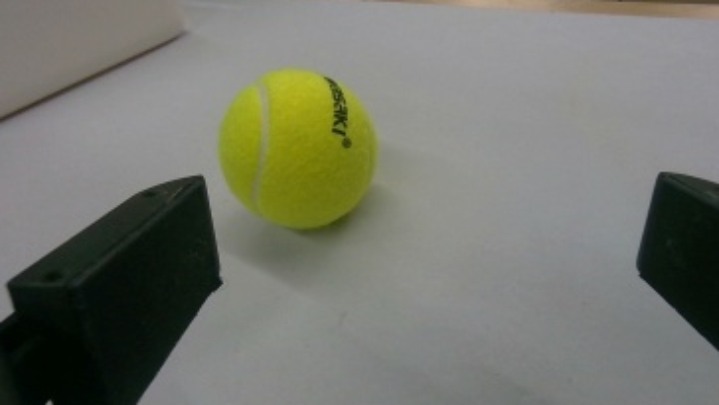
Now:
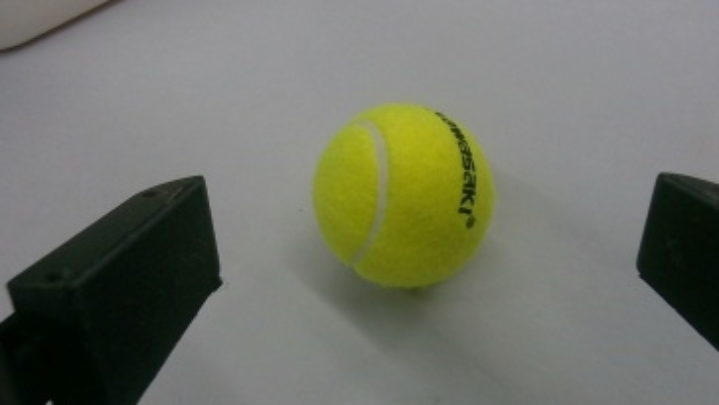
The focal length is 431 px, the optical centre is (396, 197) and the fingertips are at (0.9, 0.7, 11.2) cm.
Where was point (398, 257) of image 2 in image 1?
[286, 176]
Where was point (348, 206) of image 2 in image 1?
[240, 141]
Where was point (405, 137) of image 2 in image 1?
[282, 80]
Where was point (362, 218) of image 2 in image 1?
[251, 146]
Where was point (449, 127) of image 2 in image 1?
[323, 77]
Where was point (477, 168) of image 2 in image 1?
[347, 102]
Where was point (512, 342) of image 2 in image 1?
[411, 261]
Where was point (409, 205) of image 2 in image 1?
[287, 126]
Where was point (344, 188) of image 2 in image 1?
[236, 127]
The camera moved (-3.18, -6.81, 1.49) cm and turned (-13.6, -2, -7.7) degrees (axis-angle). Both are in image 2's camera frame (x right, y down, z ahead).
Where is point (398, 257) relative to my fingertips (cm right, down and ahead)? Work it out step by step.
In image 1: (286, 176)
Lens distortion: small
Without the rotation = (286, 176) rotated by (13.6, 2, 7.7) degrees = (308, 57)
Shift in y = 57 - 257 = -200 px
Pixels from centre = 57 - 197 = -140 px
Depth = (focal length * move down - pixels from centre * move ahead) / shift = (431 * (-6.81) - (-140) * 1.49) / (-200) = (-2935.11 - (-208.6)) / (-200) = -2726.51 / (-200) = 13.6 cm
Right of the camera = (x - centre x) * depth / focal length = (398 - 396) * 13.6 / 431 = 0.1 cm
Down from the camera = (y - centre y) * depth / focal length = (257 - 197) * 13.6 / 431 = 1.9 cm
Offset = (right, down, depth) - fingertips = (0.1, 1.9, 13.6) - (0.9, 0.7, 11.2) = (-0.8, 1.2, 2.4) cm
Between the fingers? no
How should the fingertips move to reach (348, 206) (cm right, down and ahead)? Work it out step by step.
In image 1: (240, 141)
Lens distortion: small
Without the rotation = (240, 141) rotated by (13.6, 2, 7.7) degrees = (263, 12)
Shift in y = 12 - 206 = -194 px
Pixels from centre = 12 - 197 = -185 px
Depth = (focal length * move down - pixels from centre * move ahead) / shift = (431 * (-6.81) - (-185) * 1.49) / (-194) = (-2935.11 - (-275.65)) / (-194) = -2659.46 / (-194) = 13.7 cm
Right of the camera = (x - centre x) * depth / focal length = (348 - 396) * 13.7 / 431 = -1.5 cm
Down from the camera = (y - centre y) * depth / focal length = (206 - 197) * 13.7 / 431 = 0.3 cm
Offset = (right, down, depth) - fingertips = (-1.5, 0.3, 13.7) - (0.9, 0.7, 11.2) = (-2.4, -0.4, 2.5) cm
Between the fingers? no
